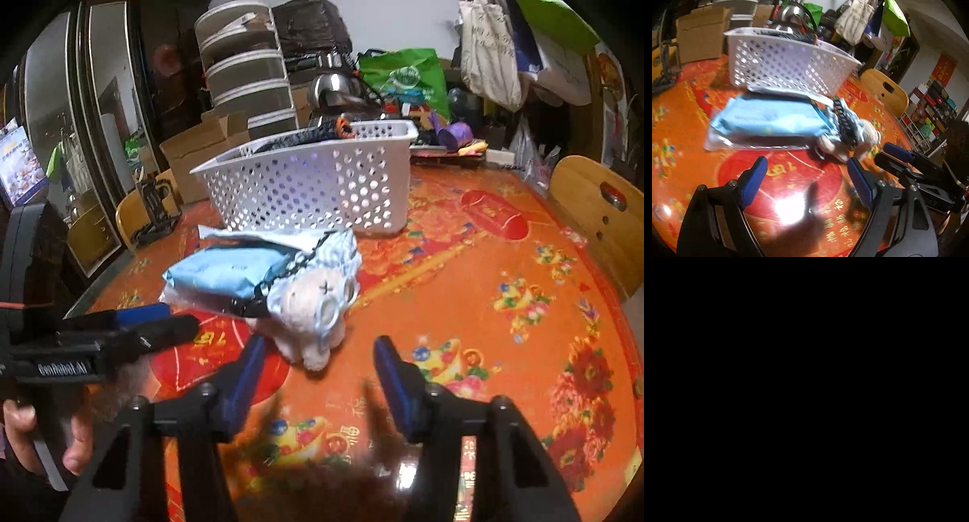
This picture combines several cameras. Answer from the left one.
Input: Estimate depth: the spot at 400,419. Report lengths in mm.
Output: About 74 mm.
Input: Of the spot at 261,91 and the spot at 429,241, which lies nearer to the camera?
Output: The spot at 429,241.
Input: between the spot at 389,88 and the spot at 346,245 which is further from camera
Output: The spot at 389,88.
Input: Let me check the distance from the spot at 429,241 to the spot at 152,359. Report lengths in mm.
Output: About 342 mm.
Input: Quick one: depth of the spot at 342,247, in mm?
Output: About 196 mm.
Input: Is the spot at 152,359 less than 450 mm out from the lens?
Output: Yes.
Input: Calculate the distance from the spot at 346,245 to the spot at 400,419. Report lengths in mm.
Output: About 147 mm.
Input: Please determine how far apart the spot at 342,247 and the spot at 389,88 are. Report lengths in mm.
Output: About 1028 mm.
